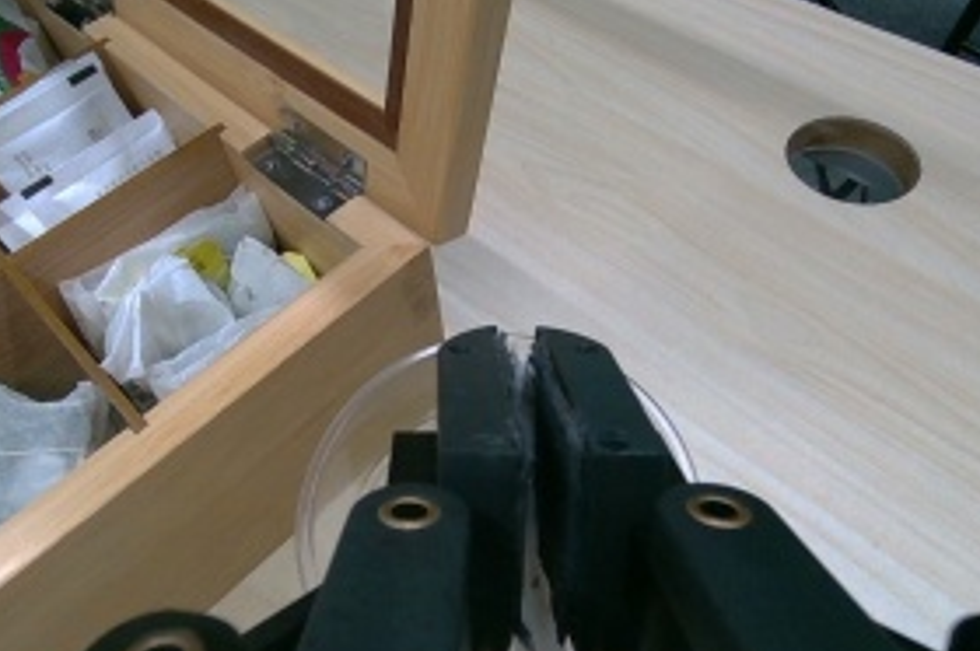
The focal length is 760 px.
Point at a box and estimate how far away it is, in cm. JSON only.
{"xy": [166, 519], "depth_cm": 18.0}
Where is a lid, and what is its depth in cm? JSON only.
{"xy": [334, 19], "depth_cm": 38.1}
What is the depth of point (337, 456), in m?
0.22
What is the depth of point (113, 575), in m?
0.18
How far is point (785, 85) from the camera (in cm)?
32.8
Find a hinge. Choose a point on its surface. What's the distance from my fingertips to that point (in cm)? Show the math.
Where the fingertips would meet: pixel (510, 383), depth ≈ 11.2 cm
Hinge: pixel (313, 169), depth ≈ 21.3 cm
Forward = object depth - fingertip depth = 21.3 - 11.2 = 10.1 cm
Right of the fingertips ≈ -4.7 cm
Down from the fingertips ≈ -5.4 cm
Total distance = sqrt(forward^2 + right^2 + down^2) = sqrt(10.1^2 + (-4.7)^2 + (-5.4)^2) = 12.4 cm
